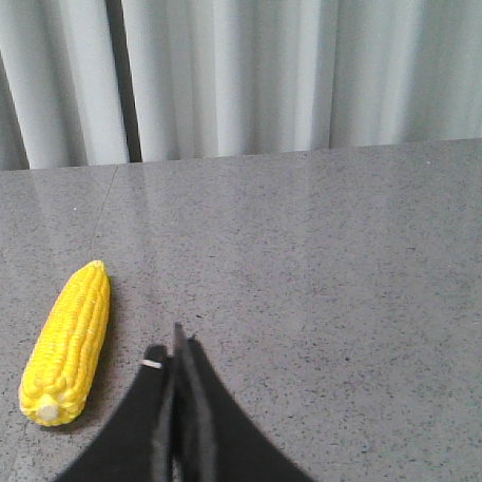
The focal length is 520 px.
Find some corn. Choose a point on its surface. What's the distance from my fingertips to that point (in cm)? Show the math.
Where the fingertips would meet: pixel (179, 383), depth ≈ 11.7 cm
Corn: pixel (58, 374), depth ≈ 35.0 cm
Ahead = object depth − fingertip depth = 35.0 − 11.7 = 23.3 cm
Right of the fingertips ≈ -7.6 cm
Down from the fingertips ≈ 5.8 cm
Total distance = √(ahead² + right² + down²) = √(23.3² + (-7.6)² + 5.8²) = 25.2 cm
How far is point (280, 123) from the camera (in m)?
0.743
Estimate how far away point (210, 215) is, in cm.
61.2
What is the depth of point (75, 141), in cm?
80.3
